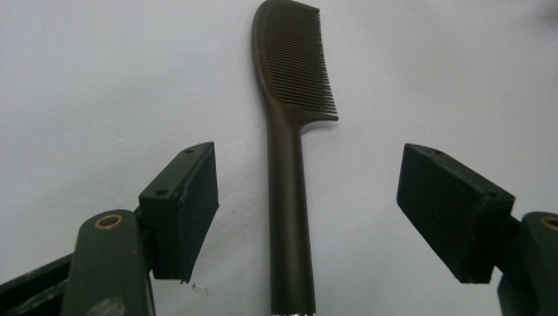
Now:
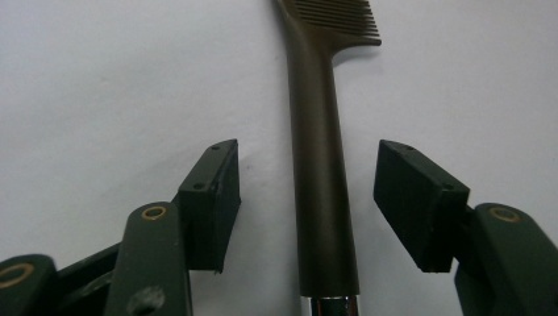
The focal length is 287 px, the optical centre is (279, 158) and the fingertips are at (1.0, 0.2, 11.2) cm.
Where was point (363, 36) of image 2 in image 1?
[325, 113]
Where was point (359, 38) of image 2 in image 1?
[321, 115]
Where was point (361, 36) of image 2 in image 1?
[322, 113]
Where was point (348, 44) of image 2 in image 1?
[312, 119]
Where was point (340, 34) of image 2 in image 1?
[306, 111]
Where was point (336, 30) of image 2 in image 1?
[303, 108]
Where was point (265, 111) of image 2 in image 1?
[248, 167]
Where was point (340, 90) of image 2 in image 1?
[306, 153]
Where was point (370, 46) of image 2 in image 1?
[330, 121]
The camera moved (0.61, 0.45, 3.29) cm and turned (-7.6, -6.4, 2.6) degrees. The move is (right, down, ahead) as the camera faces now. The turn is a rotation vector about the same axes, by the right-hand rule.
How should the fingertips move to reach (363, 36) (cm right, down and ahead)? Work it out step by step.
In image 1: (325, 113)
Lens distortion: small
Without the rotation = (325, 113) rotated by (7.6, 6.4, -2.6) degrees = (358, 68)
Shift in y = 68 - 36 = 32 px
Pixels from centre = 68 - 158 = -90 px
Depth = (focal length * move down - pixels from centre * move ahead) / shift = (287 * 0.45 - (-90) * 3.29) / 32 = (129.15 - (-296.1)) / 32 = 425.25 / 32 = 13.3 cm
Right of the camera = (x - centre x) * depth / focal length = (363 - 279) * 13.3 / 287 = 3.9 cm
Down from the camera = (y - centre y) * depth / focal length = (36 - 158) * 13.3 / 287 = -5.7 cm
Offset = (right, down, depth) - fingertips = (3.9, -5.7, 13.3) - (1.0, 0.2, 11.2) = (2.9, -5.9, 2.1) cm
Would closing now pinch that exact spot? no
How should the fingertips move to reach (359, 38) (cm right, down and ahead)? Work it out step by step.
In image 1: (321, 115)
Lens distortion: small
Without the rotation = (321, 115) rotated by (7.6, 6.4, -2.6) degrees = (353, 71)
Shift in y = 71 - 38 = 33 px
Pixels from centre = 71 - 158 = -87 px
Depth = (focal length * move down - pixels from centre * move ahead) / shift = (287 * 0.45 - (-87) * 3.29) / 33 = (129.15 - (-286.23)) / 33 = 415.38 / 33 = 12.6 cm
Right of the camera = (x - centre x) * depth / focal length = (359 - 279) * 12.6 / 287 = 3.5 cm
Down from the camera = (y - centre y) * depth / focal length = (38 - 158) * 12.6 / 287 = -5.3 cm
Offset = (right, down, depth) - fingertips = (3.5, -5.3, 12.6) - (1.0, 0.2, 11.2) = (2.5, -5.5, 1.4) cm
Would closing now pinch that exact spot? no
